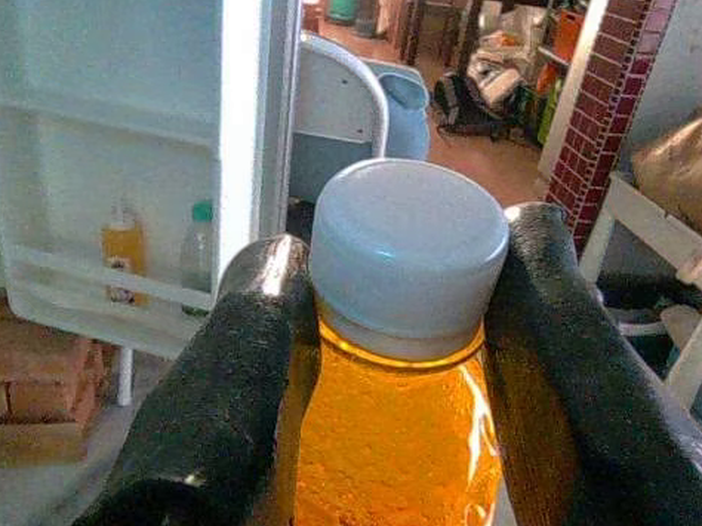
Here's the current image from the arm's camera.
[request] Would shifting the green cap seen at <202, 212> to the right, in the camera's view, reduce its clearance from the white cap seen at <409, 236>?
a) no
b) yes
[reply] b)
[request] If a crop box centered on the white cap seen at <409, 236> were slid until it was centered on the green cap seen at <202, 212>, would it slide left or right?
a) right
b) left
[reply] b)
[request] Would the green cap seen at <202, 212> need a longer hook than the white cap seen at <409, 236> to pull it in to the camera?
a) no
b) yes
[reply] b)
